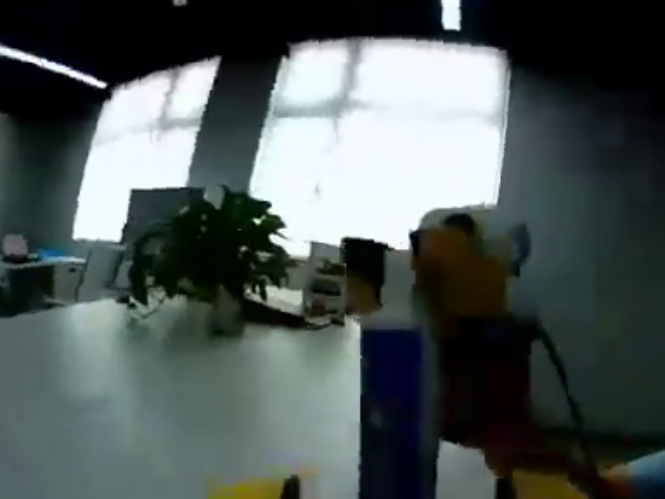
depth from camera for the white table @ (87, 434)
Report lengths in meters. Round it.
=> 0.31 m, roughly.
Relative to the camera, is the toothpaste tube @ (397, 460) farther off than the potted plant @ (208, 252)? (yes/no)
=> No
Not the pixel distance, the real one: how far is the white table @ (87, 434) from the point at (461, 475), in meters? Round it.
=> Looks like 0.44 m.
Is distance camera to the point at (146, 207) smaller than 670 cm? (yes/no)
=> Yes
